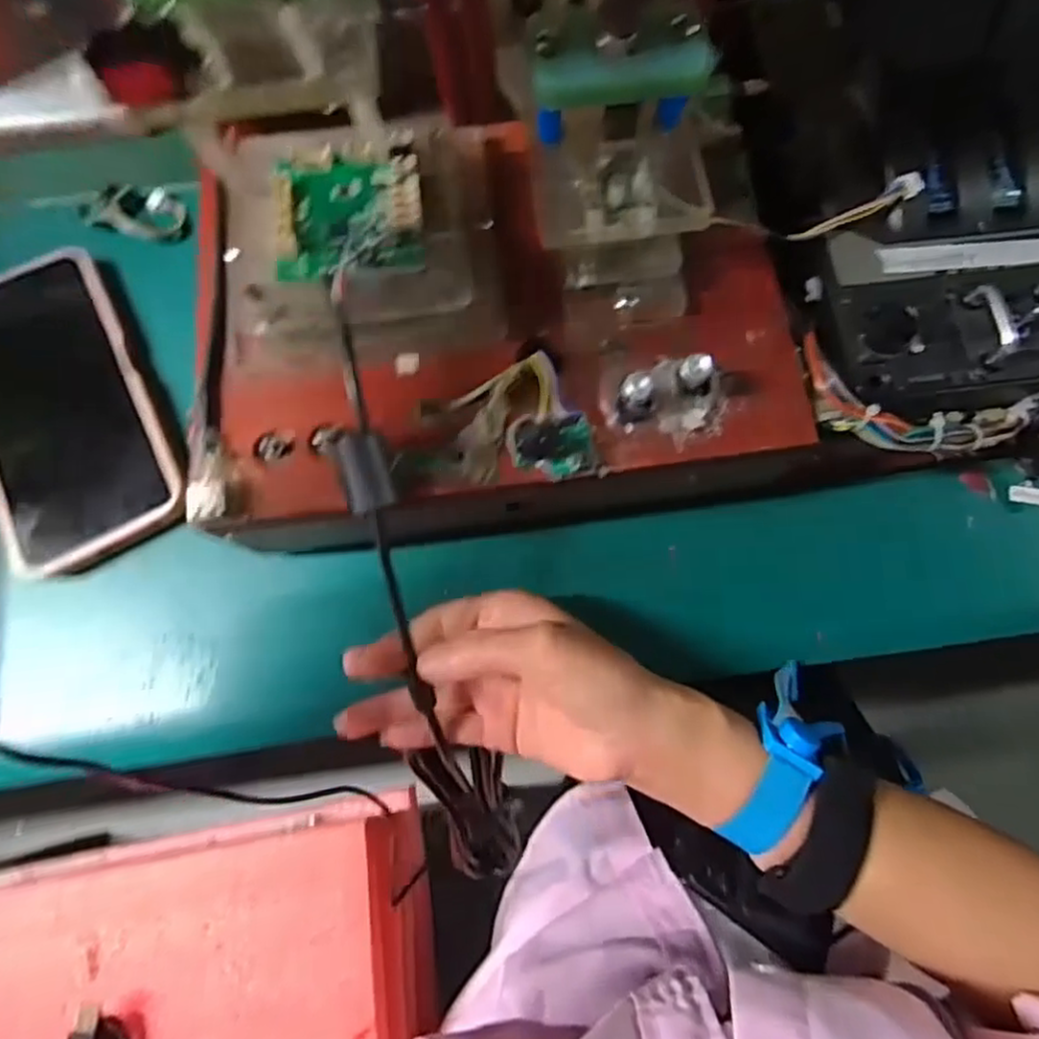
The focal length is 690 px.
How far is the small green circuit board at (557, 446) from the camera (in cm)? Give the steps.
Endpoints: (507, 445), (594, 445)
Real size ≈ 3.4 cm
Apparent size = 594 - 507 = 87 px
Depth = focal length · real size / apparent size = 690 · 3.4 / 87 = 27.0 cm
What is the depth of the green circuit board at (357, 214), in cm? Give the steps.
Endpoints: (275, 221), (424, 221)
Real size ≈ 6.0 cm
Apparent size = 424 - 275 = 149 px
Depth = focal length · real size / apparent size = 690 · 6.0 / 149 = 27.8 cm
